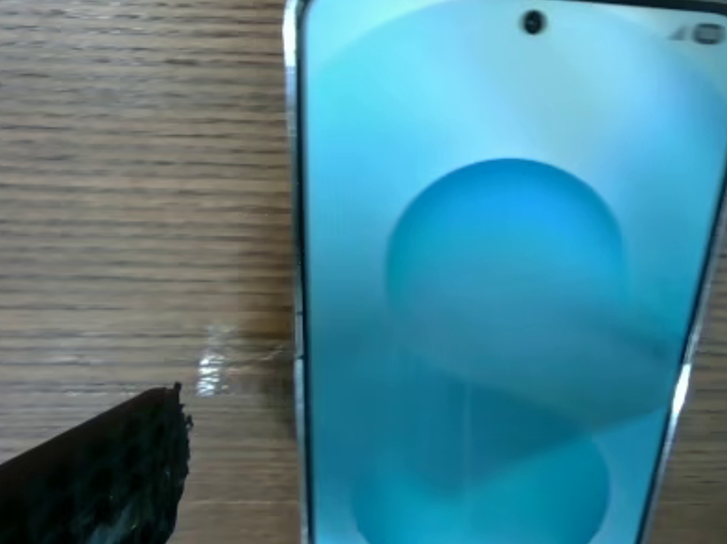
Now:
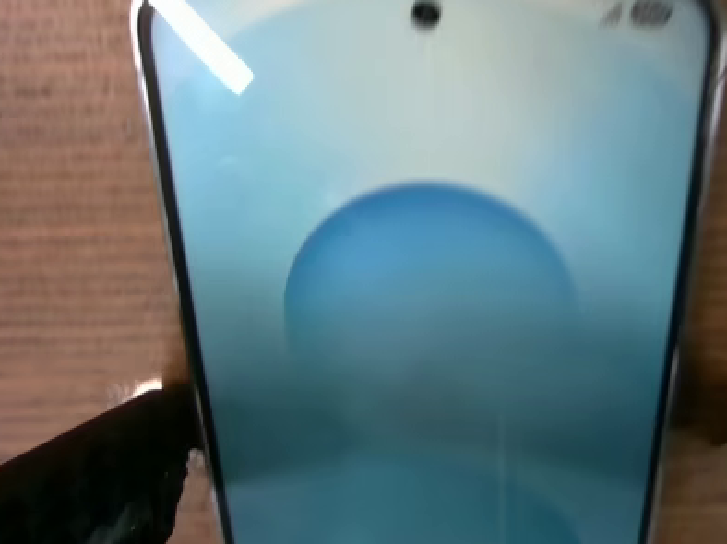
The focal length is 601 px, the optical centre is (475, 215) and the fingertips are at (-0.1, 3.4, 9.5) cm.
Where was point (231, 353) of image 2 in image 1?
[336, 293]
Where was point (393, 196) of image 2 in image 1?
[489, 169]
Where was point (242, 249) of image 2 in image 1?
[354, 207]
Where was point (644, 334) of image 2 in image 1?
[676, 295]
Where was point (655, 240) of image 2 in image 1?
[692, 217]
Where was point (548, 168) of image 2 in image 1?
[614, 155]
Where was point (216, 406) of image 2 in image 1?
[315, 340]
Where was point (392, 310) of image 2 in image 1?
[475, 265]
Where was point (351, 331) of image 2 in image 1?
[439, 280]
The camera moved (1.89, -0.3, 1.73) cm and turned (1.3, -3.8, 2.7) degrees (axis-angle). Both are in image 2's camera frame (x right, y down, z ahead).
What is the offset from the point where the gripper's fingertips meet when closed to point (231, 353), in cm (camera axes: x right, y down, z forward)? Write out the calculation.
In image 1: (336, 293)
Lens distortion: small
Without the rotation = (336, 293) rotated by (-1.3, 3.8, -2.7) degrees = (381, 311)
Parallax in x = 381 - 231 = 150 px
Pixels from centre = 381 - 475 = -94 px
Depth = (focal length * move right - pixels from centre * move ahead) / parallax = (601 * 1.89 - (-94) * 1.73) / 150 = (1135.89 - (-162.62)) / 150 = 1298.51 / 150 = 8.7 cm
Right of the camera = (x - centre x) * depth / focal length = (231 - 475) * 8.7 / 601 = -3.5 cm
Down from the camera = (y - centre y) * depth / focal length = (353 - 215) * 8.7 / 601 = 2.0 cm
From the fingertips = (right, down, depth) - fingertips = (-3.5, 2.0, 8.7) - (-0.1, 3.4, 9.5) = (-3.4, -1.4, -0.8) cm
Between the fingers? maybe
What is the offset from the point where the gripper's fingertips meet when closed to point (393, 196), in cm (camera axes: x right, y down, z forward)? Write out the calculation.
In image 1: (489, 169)
Lens distortion: small
Without the rotation = (489, 169) rotated by (-1.3, 3.8, -2.7) degrees = (527, 181)
Parallax in x = 527 - 393 = 134 px
Pixels from centre = 527 - 475 = 52 px
Depth = (focal length * move right - pixels from centre * move ahead) / parallax = (601 * 1.89 - 52 * 1.73) / 134 = (1135.89 - 89.96) / 134 = 1045.93 / 134 = 7.8 cm
Right of the camera = (x - centre x) * depth / focal length = (393 - 475) * 7.8 / 601 = -1.1 cm
Down from the camera = (y - centre y) * depth / focal length = (196 - 215) * 7.8 / 601 = -0.2 cm
From the fingertips = (right, down, depth) - fingertips = (-1.1, -0.2, 7.8) - (-0.1, 3.4, 9.5) = (-1.0, -3.6, -1.7) cm
Between the fingers? no
